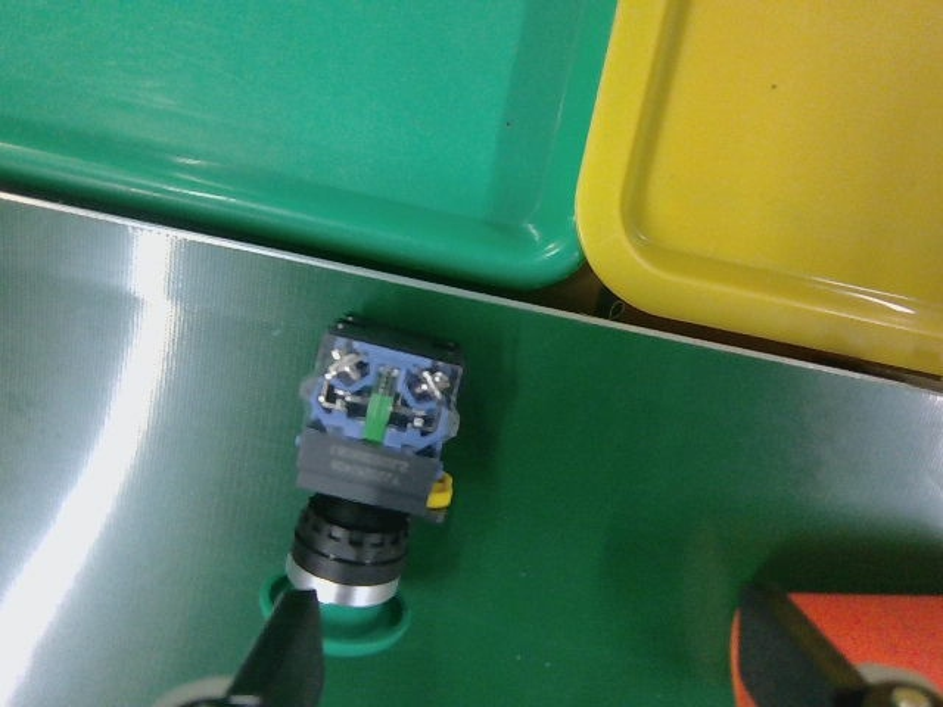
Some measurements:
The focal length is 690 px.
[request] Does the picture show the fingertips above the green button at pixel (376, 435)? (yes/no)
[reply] no
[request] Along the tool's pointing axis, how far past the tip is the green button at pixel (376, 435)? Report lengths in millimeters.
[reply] ~8 mm
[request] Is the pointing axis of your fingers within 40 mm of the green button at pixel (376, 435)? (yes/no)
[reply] no
